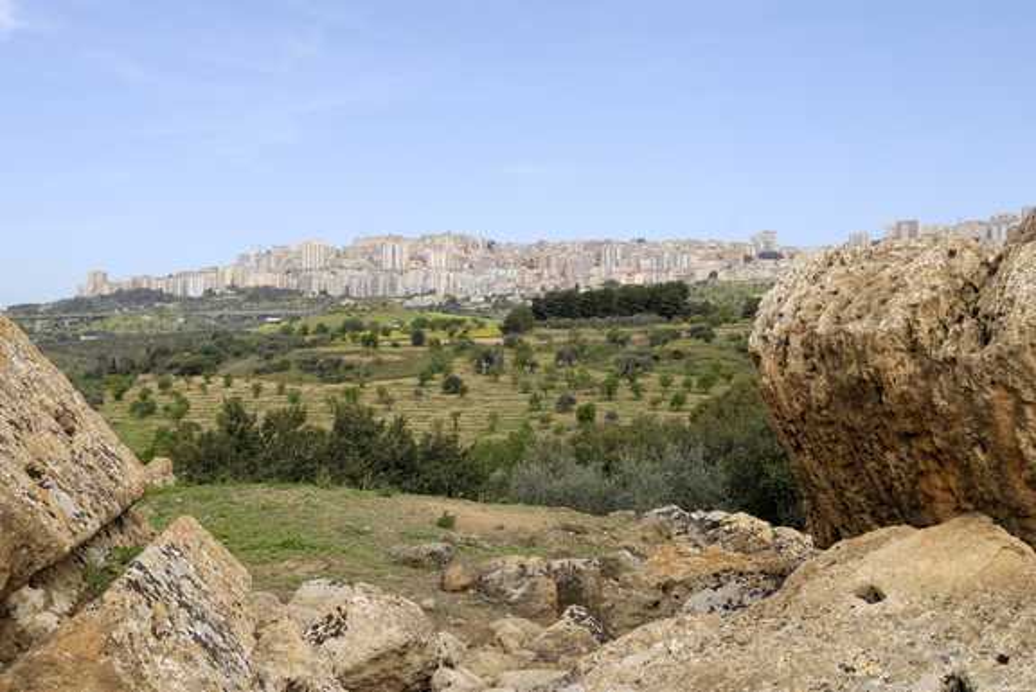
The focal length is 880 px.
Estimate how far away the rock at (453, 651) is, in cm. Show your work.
Endpoints: (450, 633), (450, 668)
Real span ~ 30.1 cm
Apparent span = 668 - 633 = 35 px
Distance = focal length * real span / apparent span = 880 * 30.1 / 35 = 756.8 cm
